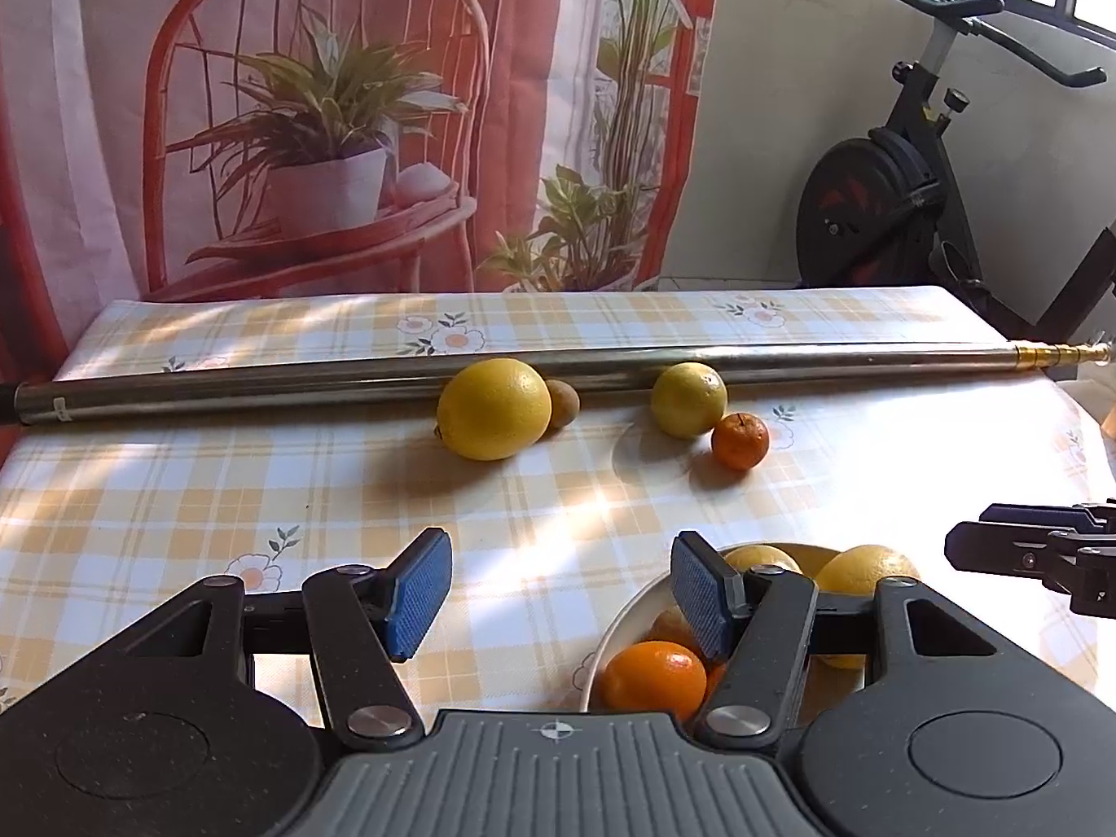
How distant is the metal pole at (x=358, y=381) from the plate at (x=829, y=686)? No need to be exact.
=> 30 cm.
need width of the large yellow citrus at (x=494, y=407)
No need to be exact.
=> 6 cm.
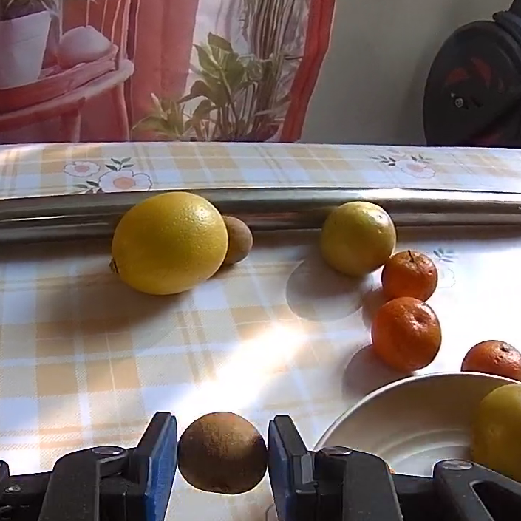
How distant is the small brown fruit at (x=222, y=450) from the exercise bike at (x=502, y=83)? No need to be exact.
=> 131 cm.
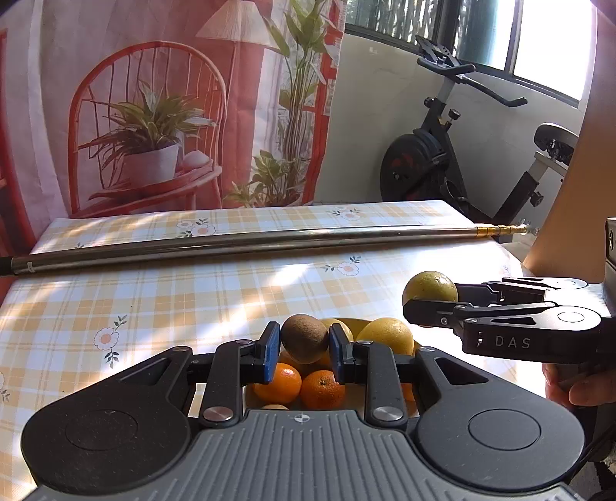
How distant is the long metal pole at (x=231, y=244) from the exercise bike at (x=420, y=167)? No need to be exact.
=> 112 cm.
